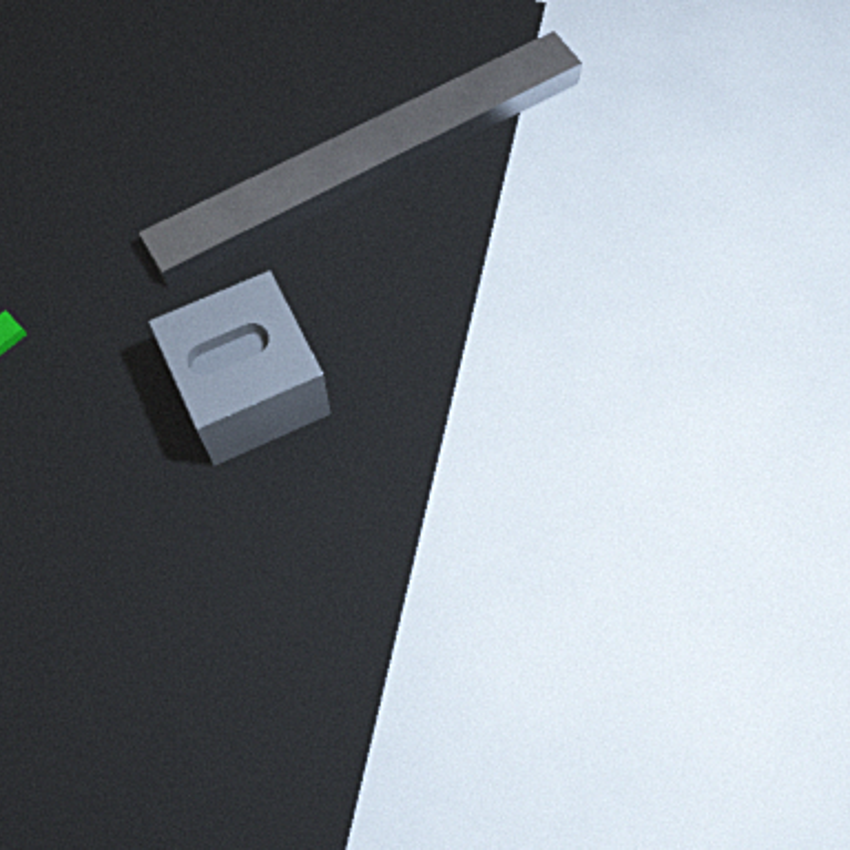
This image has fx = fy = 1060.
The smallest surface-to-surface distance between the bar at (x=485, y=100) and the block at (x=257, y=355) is 4.5 cm.
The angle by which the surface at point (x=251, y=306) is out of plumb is 90 degrees.
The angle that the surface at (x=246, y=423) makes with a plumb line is 0 degrees.
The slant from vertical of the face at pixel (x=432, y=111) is 90 degrees.
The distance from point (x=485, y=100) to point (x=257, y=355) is 22.1 cm.
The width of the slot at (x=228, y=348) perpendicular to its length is 1.8 cm.
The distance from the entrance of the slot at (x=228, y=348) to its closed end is 1.0 cm.
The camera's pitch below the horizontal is 66 degrees.
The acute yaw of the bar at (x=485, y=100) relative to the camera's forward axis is 59 degrees.
